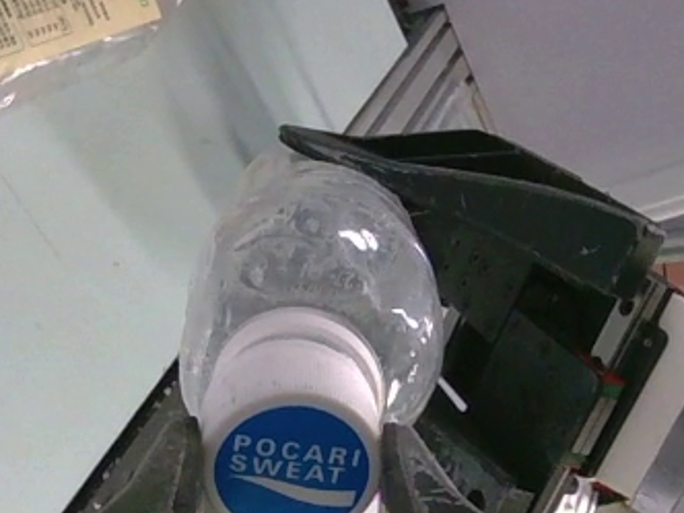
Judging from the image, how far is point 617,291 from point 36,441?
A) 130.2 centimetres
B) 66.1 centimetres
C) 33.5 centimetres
C
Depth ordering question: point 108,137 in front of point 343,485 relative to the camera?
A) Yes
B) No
B
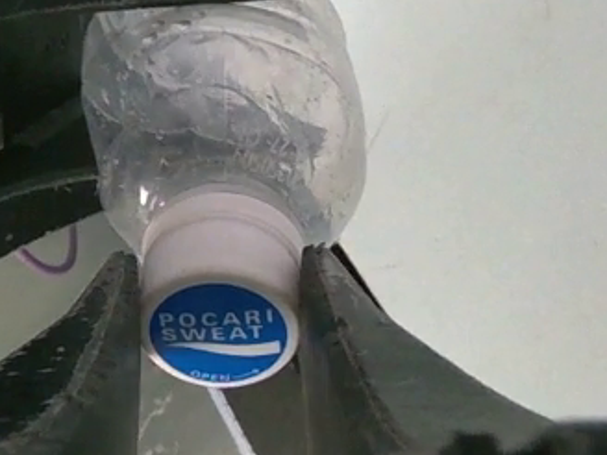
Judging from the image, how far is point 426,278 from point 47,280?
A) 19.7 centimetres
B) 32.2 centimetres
B
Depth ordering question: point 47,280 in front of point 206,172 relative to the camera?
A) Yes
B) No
B
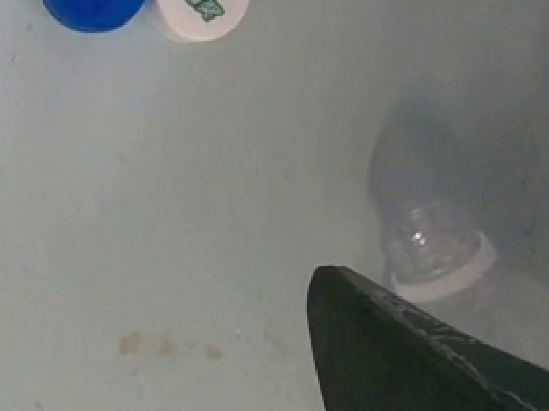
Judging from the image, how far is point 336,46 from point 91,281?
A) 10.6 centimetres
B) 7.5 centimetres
A
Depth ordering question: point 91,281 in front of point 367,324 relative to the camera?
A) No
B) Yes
A
